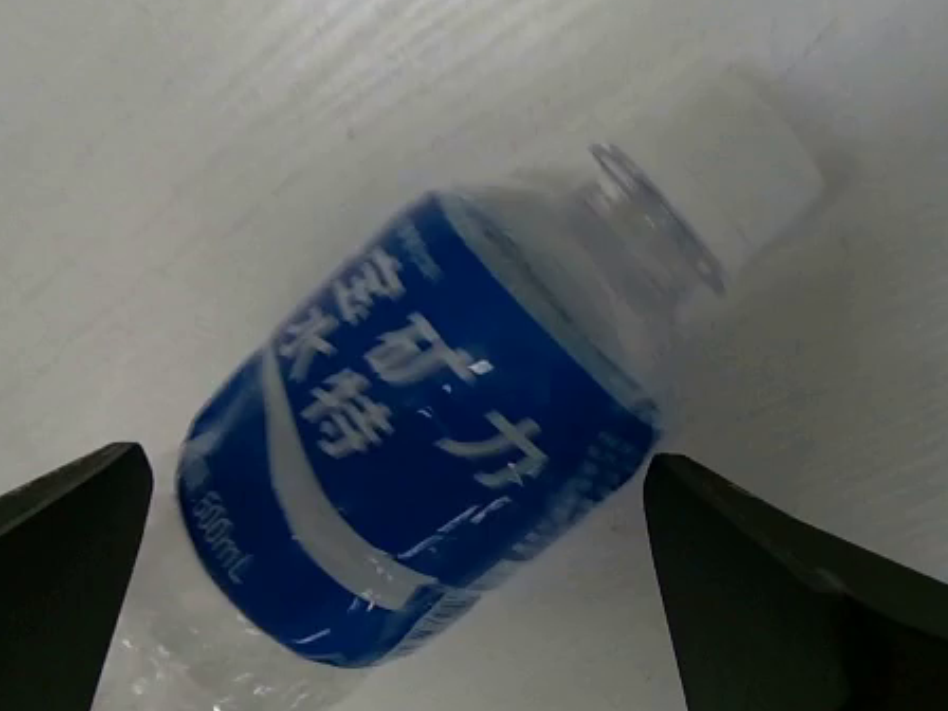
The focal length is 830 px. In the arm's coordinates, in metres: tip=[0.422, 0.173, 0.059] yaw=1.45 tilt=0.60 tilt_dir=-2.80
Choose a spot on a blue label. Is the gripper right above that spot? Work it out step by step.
Blue label: at (411, 441)
Spot straight below the gripper: (397, 477)
Gap right in the image ≈ 0.007 m
Gap up in the image ≈ 0.014 m
Image right, in the arm's axes = (cos(yaw), sin(yaw)) = (cos(1.45), sin(1.45)) = (0.121, 0.993)
Image up, in the arm's axes = (-sin(yaw), cos(yaw)) = (-0.993, 0.121)
Move = gap right * image right + gap up * image up = 0.007 * (0.121, 0.993) + 0.014 * (-0.993, 0.121) = (-0.013, 0.009) m
Goal = tip + move = (0.422, 0.173) + (-0.013, 0.009) = (0.409, 0.182) m
Length of the move = sqrt((-0.013)^2 + 0.009^2) = 0.016 m
Lined up (within 0.02 m)? 0.016 < 0.02, so yes
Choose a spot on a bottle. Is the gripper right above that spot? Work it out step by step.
Bottle: at (458, 394)
Spot straight below the gripper: (397, 477)
Gap right in the image ≈ 0.014 m
Gap up in the image ≈ 0.023 m
Image right, in the arm's axes = (cos(yaw), sin(yaw)) = (cos(1.45), sin(1.45)) = (0.121, 0.993)
Image up, in the arm's axes = (-sin(yaw), cos(yaw)) = (-0.993, 0.121)
Move = gap right * image right + gap up * image up = 0.014 * (0.121, 0.993) + 0.023 * (-0.993, 0.121) = (-0.021, 0.017) m
Goal = tip + move = (0.422, 0.173) + (-0.021, 0.017) = (0.401, 0.190) m
Length of the move = sqrt((-0.021)^2 + 0.017^2) = 0.027 m
Lined up (within 0.02 m)? 0.027 >= 0.02, so no
